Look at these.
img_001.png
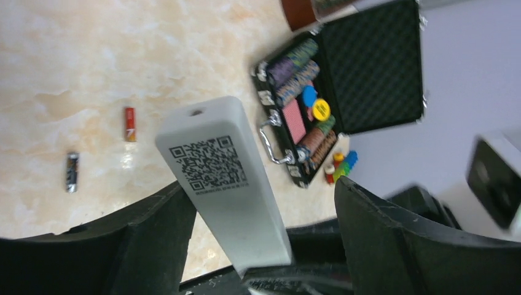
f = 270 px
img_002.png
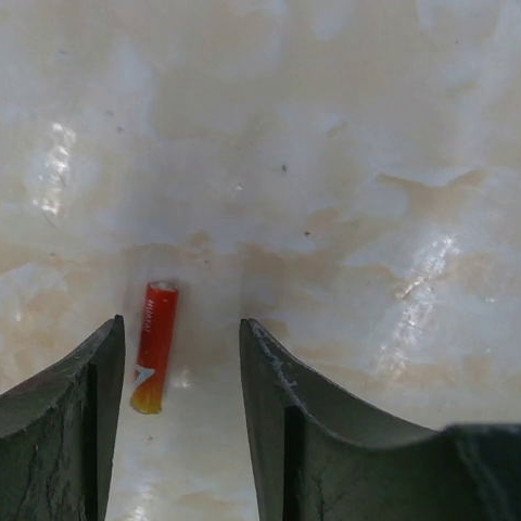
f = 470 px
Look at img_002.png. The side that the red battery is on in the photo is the left.
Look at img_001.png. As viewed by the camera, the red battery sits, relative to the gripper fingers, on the left.
